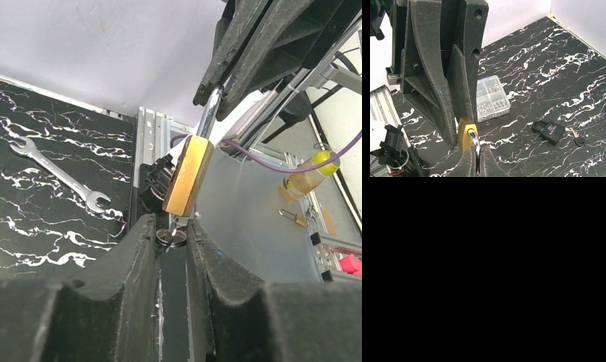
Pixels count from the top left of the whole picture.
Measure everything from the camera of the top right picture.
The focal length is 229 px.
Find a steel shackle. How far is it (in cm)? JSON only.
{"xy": [473, 136], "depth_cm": 15.8}
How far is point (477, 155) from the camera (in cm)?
12.8
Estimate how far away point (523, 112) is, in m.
0.707
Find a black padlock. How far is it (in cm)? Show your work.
Position in the image: (548, 130)
Endpoints: (535, 121), (560, 137)
Size in the image = √((560 − 535)² + (137 − 121)²) = 30 px
True size ≈ 8.8 cm
Distance from the camera = focal length × true size / size in the image = 229 × 8.8 / 30 = 67.2 cm
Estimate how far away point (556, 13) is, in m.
0.920
